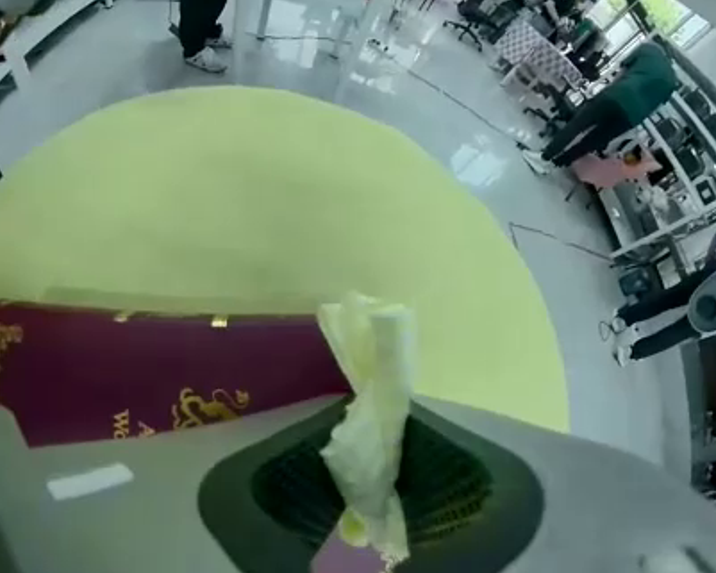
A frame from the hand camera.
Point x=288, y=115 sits 239 millimetres from the camera.
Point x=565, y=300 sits 1479 millimetres from the camera.
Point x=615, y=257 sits 1967 millimetres from the camera.
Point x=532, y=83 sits 2661 millimetres from the camera.
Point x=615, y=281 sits 1866 millimetres from the camera.
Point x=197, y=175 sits 193 millimetres from the camera.
